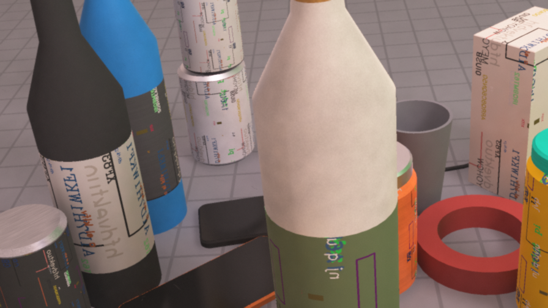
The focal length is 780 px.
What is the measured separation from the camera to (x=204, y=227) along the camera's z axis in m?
0.757

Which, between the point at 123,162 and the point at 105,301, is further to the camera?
the point at 105,301

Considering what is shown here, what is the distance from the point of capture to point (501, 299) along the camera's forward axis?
2.103ft

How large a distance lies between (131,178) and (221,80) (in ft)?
0.706

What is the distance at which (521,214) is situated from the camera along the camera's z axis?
0.700 metres

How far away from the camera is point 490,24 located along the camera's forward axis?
116.0 cm

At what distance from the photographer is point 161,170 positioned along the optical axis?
0.741 m

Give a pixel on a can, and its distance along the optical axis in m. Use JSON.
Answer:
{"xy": [217, 115], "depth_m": 0.837}

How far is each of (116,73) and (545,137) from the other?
1.178ft

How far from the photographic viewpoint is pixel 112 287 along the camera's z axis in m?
0.664

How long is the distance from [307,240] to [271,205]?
1.28 inches

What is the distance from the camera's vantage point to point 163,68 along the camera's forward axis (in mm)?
1131

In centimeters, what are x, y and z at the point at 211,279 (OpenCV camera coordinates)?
(-5.5, 11.1, 68.6)

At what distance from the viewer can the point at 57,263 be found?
0.575 metres

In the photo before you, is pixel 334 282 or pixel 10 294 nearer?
pixel 334 282

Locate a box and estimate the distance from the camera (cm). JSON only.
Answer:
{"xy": [508, 101], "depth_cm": 71.5}

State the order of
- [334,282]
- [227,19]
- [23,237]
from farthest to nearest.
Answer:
[227,19], [23,237], [334,282]

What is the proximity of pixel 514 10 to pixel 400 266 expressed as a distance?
699mm

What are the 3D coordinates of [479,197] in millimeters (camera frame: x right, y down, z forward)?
(193, 40, 730)
